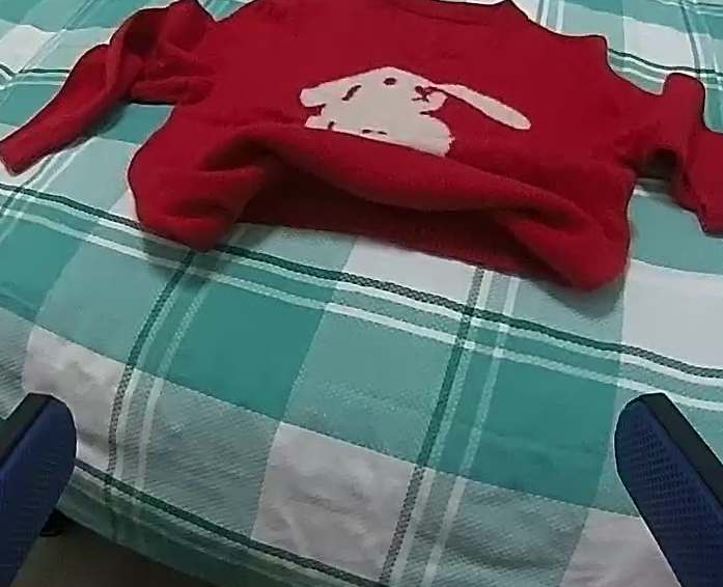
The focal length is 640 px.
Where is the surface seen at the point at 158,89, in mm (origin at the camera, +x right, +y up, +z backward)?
(-177, 175, -517)

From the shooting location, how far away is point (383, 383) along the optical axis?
13.64 inches

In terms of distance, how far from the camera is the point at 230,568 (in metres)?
0.358

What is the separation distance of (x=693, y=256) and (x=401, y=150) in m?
0.213

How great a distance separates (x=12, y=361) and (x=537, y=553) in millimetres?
339

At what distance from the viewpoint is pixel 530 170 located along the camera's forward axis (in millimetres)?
441

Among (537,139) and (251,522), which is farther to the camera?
(537,139)

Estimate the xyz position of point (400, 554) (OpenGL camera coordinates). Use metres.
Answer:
(0.022, -0.142, -0.327)

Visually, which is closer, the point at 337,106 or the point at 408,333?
the point at 408,333

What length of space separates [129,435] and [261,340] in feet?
0.328

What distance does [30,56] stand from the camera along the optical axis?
60.8cm

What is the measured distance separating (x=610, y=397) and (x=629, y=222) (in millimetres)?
145

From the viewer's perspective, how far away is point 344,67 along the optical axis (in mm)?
534

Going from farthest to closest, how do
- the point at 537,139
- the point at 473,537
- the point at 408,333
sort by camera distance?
the point at 537,139 > the point at 408,333 > the point at 473,537

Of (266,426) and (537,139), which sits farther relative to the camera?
(537,139)

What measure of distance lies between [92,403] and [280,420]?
120mm

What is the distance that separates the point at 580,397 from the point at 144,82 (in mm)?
440

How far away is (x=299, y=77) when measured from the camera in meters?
0.525

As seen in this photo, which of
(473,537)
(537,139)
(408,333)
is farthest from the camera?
(537,139)

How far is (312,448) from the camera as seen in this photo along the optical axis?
1.100 feet

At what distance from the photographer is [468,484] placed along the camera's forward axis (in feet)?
1.049

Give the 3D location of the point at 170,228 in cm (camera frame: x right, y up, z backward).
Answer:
(-11.7, 3.8, -37.8)

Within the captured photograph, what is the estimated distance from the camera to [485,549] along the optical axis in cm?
31.7
